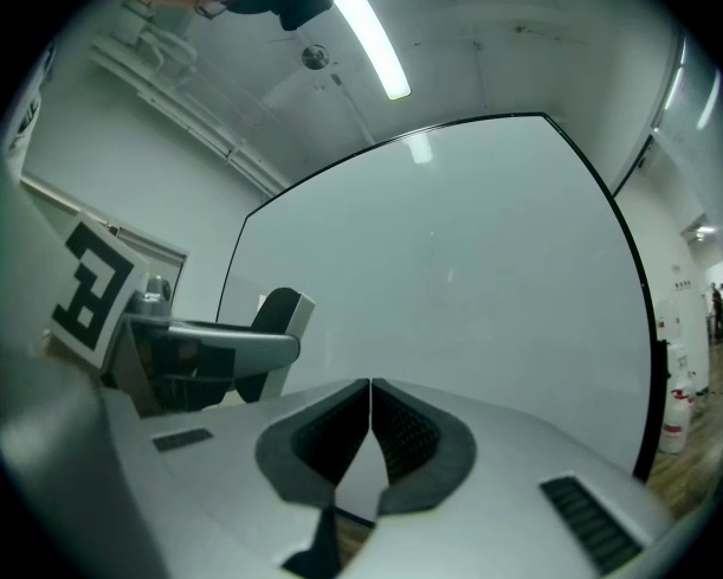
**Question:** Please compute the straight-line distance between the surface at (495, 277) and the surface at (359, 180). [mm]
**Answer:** 390 millimetres

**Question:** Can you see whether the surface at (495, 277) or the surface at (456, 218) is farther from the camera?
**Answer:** the surface at (456, 218)

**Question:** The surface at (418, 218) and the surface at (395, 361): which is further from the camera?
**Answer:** the surface at (418, 218)

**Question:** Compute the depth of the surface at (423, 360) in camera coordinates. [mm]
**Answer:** 234 millimetres

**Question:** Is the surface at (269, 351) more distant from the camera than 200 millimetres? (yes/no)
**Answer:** no

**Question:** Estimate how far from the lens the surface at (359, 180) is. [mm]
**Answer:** 423 millimetres

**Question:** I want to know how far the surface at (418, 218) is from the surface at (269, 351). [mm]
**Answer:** 309 millimetres

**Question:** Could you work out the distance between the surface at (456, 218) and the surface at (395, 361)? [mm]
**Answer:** 255 millimetres

